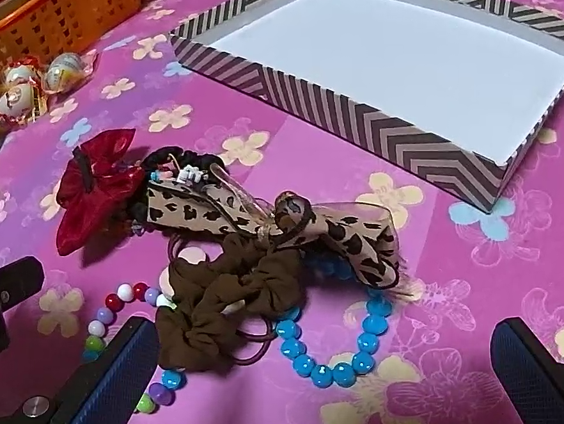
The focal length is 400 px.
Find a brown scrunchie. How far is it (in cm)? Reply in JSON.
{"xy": [199, 339], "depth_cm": 15.3}
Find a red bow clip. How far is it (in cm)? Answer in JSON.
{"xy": [96, 183], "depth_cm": 21.5}
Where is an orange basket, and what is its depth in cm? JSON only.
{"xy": [89, 0], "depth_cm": 44.6}
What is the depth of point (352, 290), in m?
0.185
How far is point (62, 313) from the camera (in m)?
0.194
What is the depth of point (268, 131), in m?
0.272
